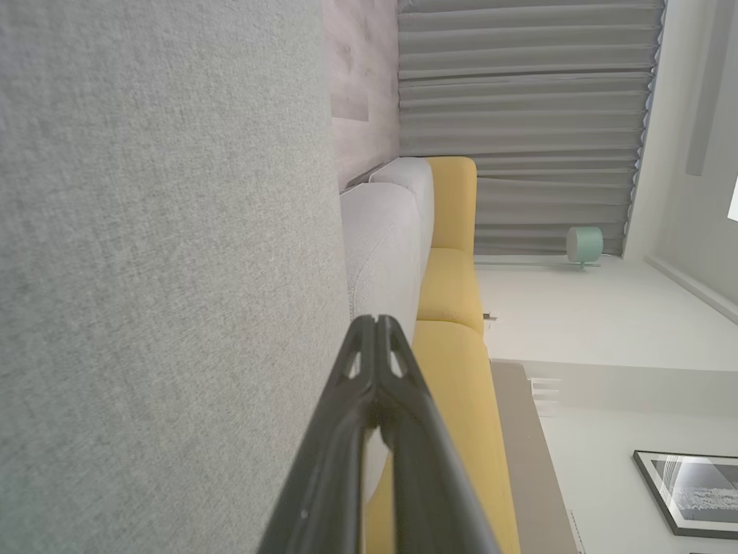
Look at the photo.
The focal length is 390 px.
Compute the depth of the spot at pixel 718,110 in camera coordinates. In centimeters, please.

269.5 centimeters.

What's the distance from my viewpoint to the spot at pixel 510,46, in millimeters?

3188 millimeters.

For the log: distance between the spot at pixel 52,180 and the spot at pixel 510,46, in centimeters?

379.2 centimeters.

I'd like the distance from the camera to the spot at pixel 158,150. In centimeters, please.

14.3 centimeters.

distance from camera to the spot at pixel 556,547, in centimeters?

107.0 centimeters.

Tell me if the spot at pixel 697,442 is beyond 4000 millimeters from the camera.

Nope.

